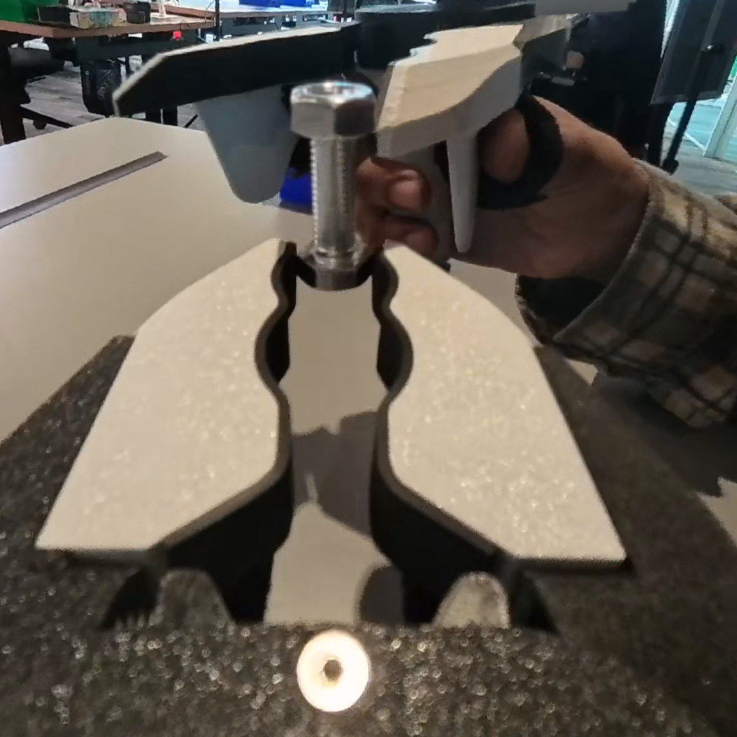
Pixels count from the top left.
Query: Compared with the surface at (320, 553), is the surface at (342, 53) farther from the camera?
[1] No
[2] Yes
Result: [1] No
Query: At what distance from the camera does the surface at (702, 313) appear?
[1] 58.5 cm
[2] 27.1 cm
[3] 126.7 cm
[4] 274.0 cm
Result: [2] 27.1 cm
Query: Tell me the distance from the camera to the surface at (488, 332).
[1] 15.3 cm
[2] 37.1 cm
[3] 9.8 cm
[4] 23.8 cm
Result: [3] 9.8 cm
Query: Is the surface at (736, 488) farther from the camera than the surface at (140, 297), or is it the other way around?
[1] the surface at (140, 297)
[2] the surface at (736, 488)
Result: [1] the surface at (140, 297)
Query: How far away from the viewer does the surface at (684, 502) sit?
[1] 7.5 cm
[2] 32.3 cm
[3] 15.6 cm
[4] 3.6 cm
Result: [1] 7.5 cm
